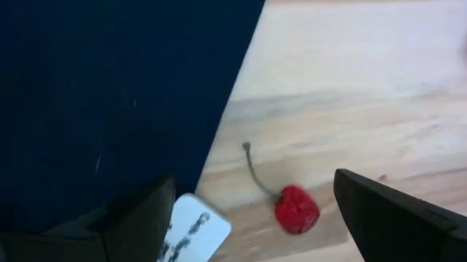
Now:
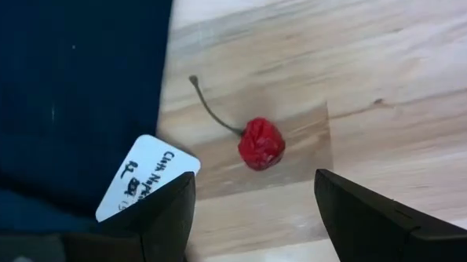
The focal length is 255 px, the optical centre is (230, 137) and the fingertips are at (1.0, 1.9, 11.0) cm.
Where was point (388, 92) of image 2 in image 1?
[390, 170]
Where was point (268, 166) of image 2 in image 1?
[305, 230]
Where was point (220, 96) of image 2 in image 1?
[262, 162]
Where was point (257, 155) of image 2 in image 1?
[296, 218]
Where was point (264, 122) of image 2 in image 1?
[299, 189]
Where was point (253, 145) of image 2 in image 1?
[292, 208]
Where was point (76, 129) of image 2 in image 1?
[115, 183]
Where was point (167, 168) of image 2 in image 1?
[199, 231]
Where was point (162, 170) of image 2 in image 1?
[193, 234]
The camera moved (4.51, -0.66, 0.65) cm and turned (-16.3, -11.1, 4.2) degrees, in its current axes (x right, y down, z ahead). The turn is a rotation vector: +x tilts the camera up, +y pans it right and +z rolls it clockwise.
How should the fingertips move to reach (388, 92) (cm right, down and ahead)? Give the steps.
In image 1: (390, 170)
Lens distortion: small
Without the rotation = (390, 170) rotated by (16.3, 11.1, -4.2) degrees = (472, 80)
Parallax in x = 472 - 388 = 84 px
Pixels from centre = 472 - 230 = 242 px
Depth = (focal length * move right - pixels from centre * move ahead) / parallax = (255 * 4.51 - 242 * 0.65) / 84 = (1150.05 - 157.3) / 84 = 992.75 / 84 = 11.8 cm
Right of the camera = (x - centre x) * depth / focal length = (388 - 230) * 11.8 / 255 = 7.3 cm
Down from the camera = (y - centre y) * depth / focal length = (92 - 137) * 11.8 / 255 = -2.1 cm
From the fingertips = (right, down, depth) - fingertips = (7.3, -2.1, 11.8) - (1.0, 1.9, 11.0) = (6.3, -4.0, 0.8) cm
Between the fingers? no
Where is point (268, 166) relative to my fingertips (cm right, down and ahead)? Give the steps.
In image 1: (305, 230)
Lens distortion: small
Without the rotation = (305, 230) rotated by (16.3, 11.1, -4.2) degrees = (361, 150)
Parallax in x = 361 - 268 = 93 px
Pixels from centre = 361 - 230 = 131 px
Depth = (focal length * move right - pixels from centre * move ahead) / parallax = (255 * 4.51 - 131 * 0.65) / 93 = (1150.05 - 85.15) / 93 = 1064.9 / 93 = 11.5 cm
Right of the camera = (x - centre x) * depth / focal length = (268 - 230) * 11.5 / 255 = 1.7 cm
Down from the camera = (y - centre y) * depth / focal length = (166 - 137) * 11.5 / 255 = 1.3 cm
From the fingertips = (right, down, depth) - fingertips = (1.7, 1.3, 11.5) - (1.0, 1.9, 11.0) = (0.7, -0.6, 0.5) cm
Between the fingers? maybe
